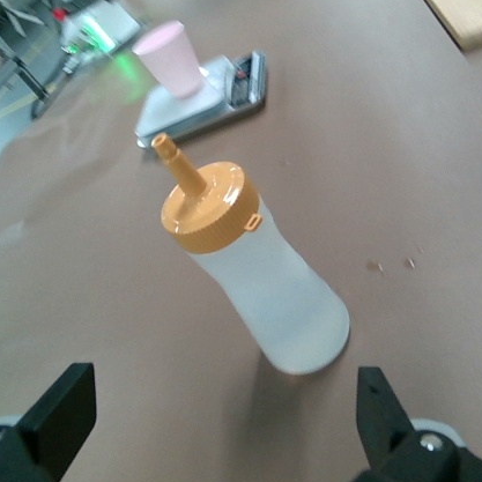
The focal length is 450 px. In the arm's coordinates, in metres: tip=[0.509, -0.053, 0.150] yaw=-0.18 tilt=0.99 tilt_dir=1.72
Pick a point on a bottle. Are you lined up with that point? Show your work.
Bottle: pixel (216, 215)
Going straight down, the gripper lands at: (357, 477)
Error right in the image ≈ -0.008 m
Error up in the image ≈ 0.082 m
Image right, in the arm's axes = (cos(yaw), sin(yaw)) = (cos(-0.18), sin(-0.18)) = (0.984, -0.179)
Image up, in the arm's axes = (-sin(yaw), cos(yaw)) = (0.179, 0.984)
Move = error right × image right + error up × image up = -0.008 × (0.984, -0.179) + 0.082 × (0.179, 0.984) = (0.007, 0.082) m
Target = tip + move = (0.509, -0.053) + (0.007, 0.082) = (0.516, 0.029) m
Distance to move = √(0.007² + 0.082²) = 0.082 m
Lined up (within 0.02 m)? 0.082 ≥ 0.02, so no
